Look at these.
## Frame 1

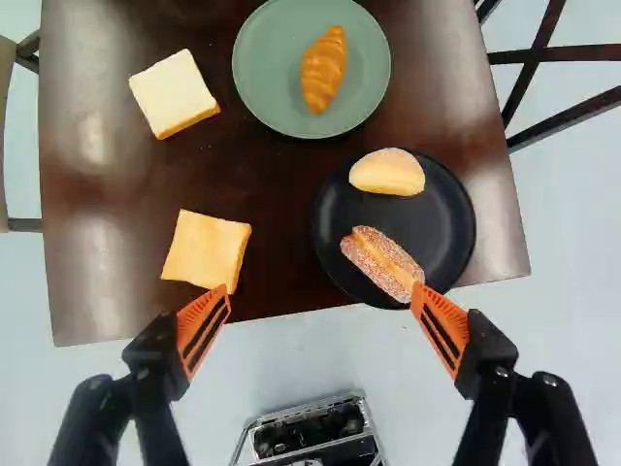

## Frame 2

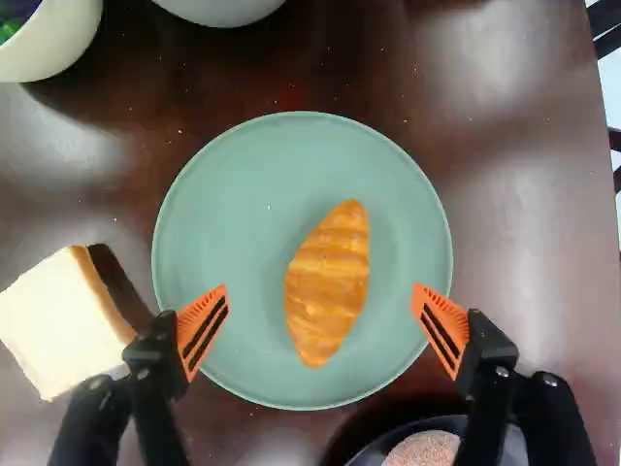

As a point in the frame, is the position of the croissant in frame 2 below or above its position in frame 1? below
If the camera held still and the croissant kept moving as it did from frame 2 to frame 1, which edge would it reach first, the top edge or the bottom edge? the top edge
